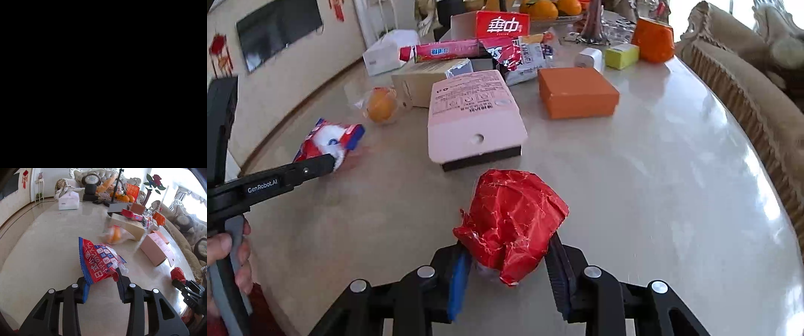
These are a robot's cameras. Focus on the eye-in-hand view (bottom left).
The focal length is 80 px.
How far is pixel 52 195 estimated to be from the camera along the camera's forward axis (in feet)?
6.53

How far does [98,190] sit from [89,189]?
0.494ft

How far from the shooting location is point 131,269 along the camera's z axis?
0.504ft

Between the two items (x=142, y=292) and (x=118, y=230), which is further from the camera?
(x=118, y=230)

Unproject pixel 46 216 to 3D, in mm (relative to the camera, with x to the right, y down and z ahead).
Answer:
(-223, -142, 230)

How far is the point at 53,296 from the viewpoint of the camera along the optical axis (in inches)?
2.19

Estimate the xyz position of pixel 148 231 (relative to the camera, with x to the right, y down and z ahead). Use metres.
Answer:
(0.197, -0.092, 0.303)

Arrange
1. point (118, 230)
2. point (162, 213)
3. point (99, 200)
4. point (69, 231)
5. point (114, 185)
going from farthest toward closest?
1. point (162, 213)
2. point (114, 185)
3. point (99, 200)
4. point (69, 231)
5. point (118, 230)

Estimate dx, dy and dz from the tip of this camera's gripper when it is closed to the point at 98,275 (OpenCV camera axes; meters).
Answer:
(-0.005, -0.008, -0.042)

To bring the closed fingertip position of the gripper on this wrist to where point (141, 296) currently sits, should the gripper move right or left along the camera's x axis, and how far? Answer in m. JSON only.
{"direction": "right", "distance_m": 0.034}

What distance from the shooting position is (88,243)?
10.9cm

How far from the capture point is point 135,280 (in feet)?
0.45

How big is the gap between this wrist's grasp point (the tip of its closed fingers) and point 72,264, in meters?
0.06

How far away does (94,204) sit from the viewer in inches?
15.40

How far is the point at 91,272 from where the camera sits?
90 mm

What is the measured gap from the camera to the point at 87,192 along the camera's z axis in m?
0.40

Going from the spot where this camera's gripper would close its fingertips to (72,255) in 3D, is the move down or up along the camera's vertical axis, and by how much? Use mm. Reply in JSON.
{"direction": "up", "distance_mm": 29}

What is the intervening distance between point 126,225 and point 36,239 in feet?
0.79

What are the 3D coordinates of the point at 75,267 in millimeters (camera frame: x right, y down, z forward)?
(-49, 27, 131)

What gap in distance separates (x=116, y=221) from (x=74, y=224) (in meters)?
0.12

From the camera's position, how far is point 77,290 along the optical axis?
0.07 metres

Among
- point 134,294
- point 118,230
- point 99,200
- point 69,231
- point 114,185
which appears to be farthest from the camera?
point 114,185

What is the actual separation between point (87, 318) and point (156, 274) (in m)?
0.17

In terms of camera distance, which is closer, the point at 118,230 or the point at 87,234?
the point at 118,230

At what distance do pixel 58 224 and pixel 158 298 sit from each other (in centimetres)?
27.6

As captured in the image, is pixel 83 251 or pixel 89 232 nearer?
pixel 83 251

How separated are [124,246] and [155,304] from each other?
160 millimetres
